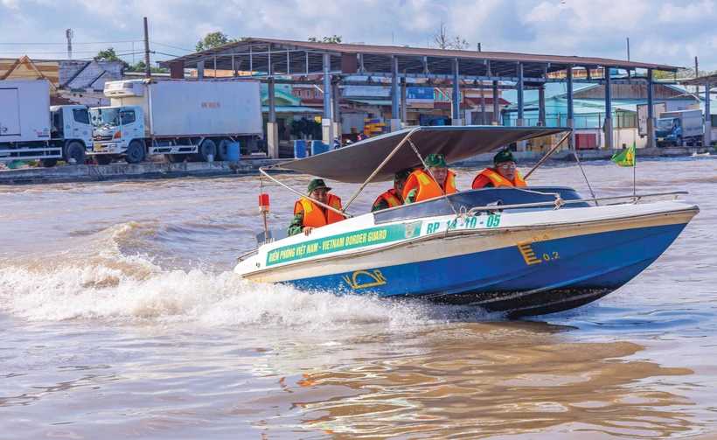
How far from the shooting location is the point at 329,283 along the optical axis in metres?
8.29

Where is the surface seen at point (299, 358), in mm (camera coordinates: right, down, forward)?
(-451, 1056, 6691)

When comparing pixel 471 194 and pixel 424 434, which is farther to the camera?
pixel 471 194

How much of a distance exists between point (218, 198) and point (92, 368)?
59.4 ft

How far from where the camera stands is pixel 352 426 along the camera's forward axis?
4.83 metres

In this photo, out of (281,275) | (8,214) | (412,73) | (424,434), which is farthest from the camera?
(412,73)

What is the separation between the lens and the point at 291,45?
3509 cm

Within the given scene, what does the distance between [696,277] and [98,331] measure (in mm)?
6747

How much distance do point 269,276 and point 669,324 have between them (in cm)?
389

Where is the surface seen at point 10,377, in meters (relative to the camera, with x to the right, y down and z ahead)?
(-2.43, 1.10, 6.12)

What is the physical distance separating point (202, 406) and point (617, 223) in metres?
3.57

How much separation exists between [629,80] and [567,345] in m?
43.3

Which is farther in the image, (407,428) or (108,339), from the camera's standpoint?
(108,339)

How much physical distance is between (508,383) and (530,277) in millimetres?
1898

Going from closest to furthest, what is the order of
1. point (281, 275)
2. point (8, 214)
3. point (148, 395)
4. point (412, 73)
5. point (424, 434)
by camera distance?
point (424, 434)
point (148, 395)
point (281, 275)
point (8, 214)
point (412, 73)

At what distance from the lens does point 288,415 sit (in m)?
5.11

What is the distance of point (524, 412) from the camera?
4.92 meters

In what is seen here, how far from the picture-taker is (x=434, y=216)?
7.52m

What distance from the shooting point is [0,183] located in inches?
1131

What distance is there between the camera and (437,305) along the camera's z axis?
311 inches

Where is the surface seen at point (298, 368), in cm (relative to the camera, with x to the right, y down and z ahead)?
(-43, 107, 630)

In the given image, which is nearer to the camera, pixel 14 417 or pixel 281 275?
pixel 14 417

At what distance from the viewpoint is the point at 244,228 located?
17.8 meters
